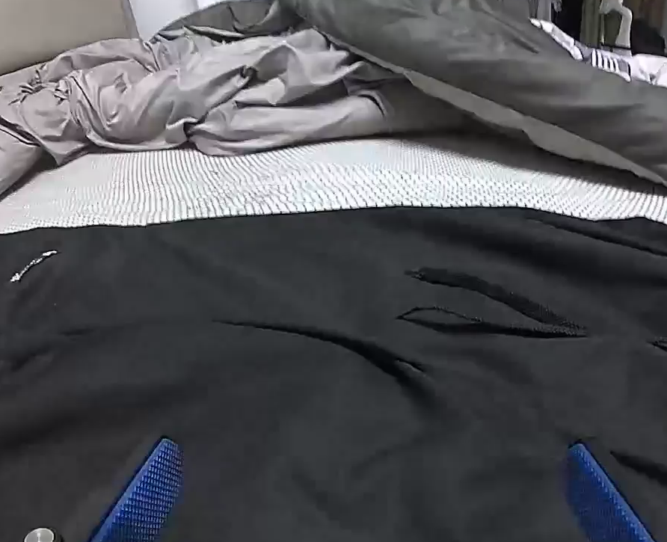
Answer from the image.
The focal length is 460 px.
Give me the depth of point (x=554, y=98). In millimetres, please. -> Approximately 547 millimetres.
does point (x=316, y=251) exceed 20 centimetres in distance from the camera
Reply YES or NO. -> YES.
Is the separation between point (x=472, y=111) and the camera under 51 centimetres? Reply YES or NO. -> NO.
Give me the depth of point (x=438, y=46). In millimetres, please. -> Approximately 621 millimetres.
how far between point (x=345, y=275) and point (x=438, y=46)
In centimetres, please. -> Approximately 46.3 centimetres.
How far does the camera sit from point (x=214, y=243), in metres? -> Approximately 0.407 metres.
